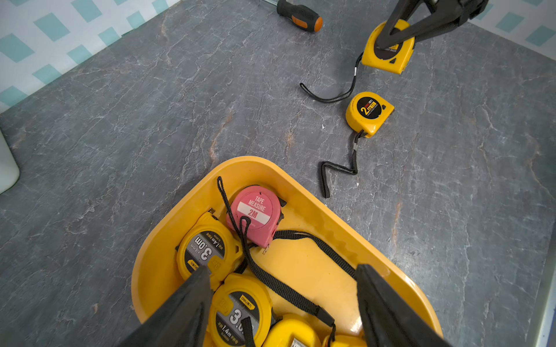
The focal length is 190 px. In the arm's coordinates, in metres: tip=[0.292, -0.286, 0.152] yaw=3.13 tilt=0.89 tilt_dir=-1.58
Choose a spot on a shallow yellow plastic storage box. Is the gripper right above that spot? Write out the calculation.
Shallow yellow plastic storage box: at (294, 259)
Where the gripper would land: (281, 268)
Gap right in the image ~ 0.014 m
Gap up in the image ~ 0.009 m
Image right, in the arm's axes = (cos(yaw), sin(yaw)) = (cos(3.13), sin(3.13)) = (-1.000, 0.012)
Image up, in the arm's axes = (-sin(yaw), cos(yaw)) = (-0.012, -1.000)
Move = gap right * image right + gap up * image up = 0.014 * (-1.000, 0.012) + 0.009 * (-0.012, -1.000) = (-0.014, -0.009) m
New position = tip + move = (0.292, -0.286) + (-0.014, -0.009) = (0.278, -0.295) m
Length of the move = sqrt((-0.014)**2 + (-0.009)**2) = 0.017 m
Lined up (within 0.02 m)? 0.017 < 0.02, so yes
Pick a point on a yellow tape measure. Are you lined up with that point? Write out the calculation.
Yellow tape measure: at (209, 246)
Where the gripper would land: (281, 268)
Gap right in the image ~ -0.074 m
Gap up in the image ~ 0.020 m
Image right, in the arm's axes = (cos(yaw), sin(yaw)) = (cos(3.13), sin(3.13)) = (-1.000, 0.012)
Image up, in the arm's axes = (-sin(yaw), cos(yaw)) = (-0.012, -1.000)
Move = gap right * image right + gap up * image up = -0.074 * (-1.000, 0.012) + 0.020 * (-0.012, -1.000) = (0.074, -0.021) m
New position = tip + move = (0.292, -0.286) + (0.074, -0.021) = (0.366, -0.307) m
Length of the move = sqrt(0.074**2 + (-0.021)**2) = 0.077 m
Lined up (within 0.02 m)? 0.077 >= 0.02, so no
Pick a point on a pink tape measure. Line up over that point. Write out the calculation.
Pink tape measure: at (257, 204)
Where the gripper would land: (281, 268)
Gap right in the image ~ -0.028 m
Gap up in the image ~ 0.064 m
Image right, in the arm's axes = (cos(yaw), sin(yaw)) = (cos(3.13), sin(3.13)) = (-1.000, 0.012)
Image up, in the arm's axes = (-sin(yaw), cos(yaw)) = (-0.012, -1.000)
Move = gap right * image right + gap up * image up = -0.028 * (-1.000, 0.012) + 0.064 * (-0.012, -1.000) = (0.027, -0.064) m
New position = tip + move = (0.292, -0.286) + (0.027, -0.064) = (0.319, -0.350) m
Length of the move = sqrt(0.027**2 + (-0.064)**2) = 0.069 m
Lined up to begin with (within 0.02 m)? 0.069 >= 0.02, so no
